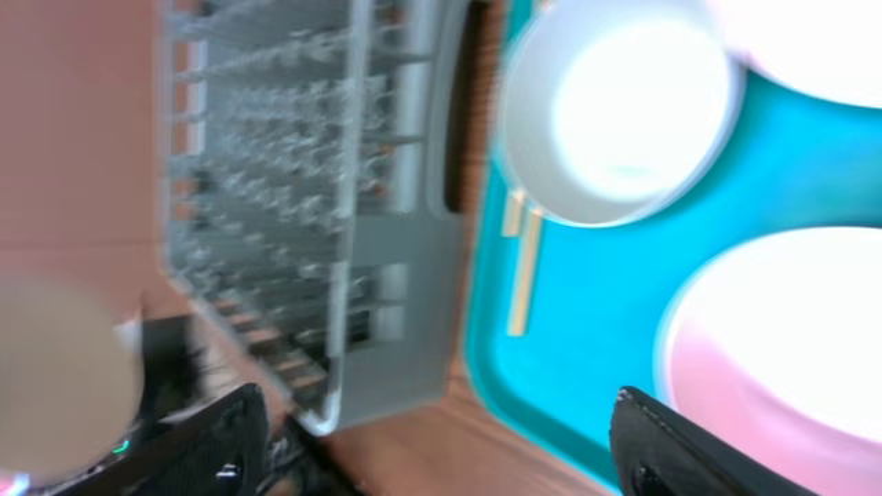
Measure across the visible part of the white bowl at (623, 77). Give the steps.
True size ≈ 11.7 cm
Opposite edges: (498, 113), (736, 113)
Apparent size = 736 − 498 = 238 px
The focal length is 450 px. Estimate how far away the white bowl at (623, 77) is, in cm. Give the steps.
Depth = focal length × true size ÷ apparent size = 450 × 11.7 ÷ 238 = 22.1 cm
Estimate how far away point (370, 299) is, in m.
0.314
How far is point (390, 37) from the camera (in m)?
0.280
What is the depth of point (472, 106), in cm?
33.6
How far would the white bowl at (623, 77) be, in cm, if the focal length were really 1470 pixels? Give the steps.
Depth = focal length × true size ÷ apparent size = 1470 × 11.7 ÷ 238 = 72.3 cm
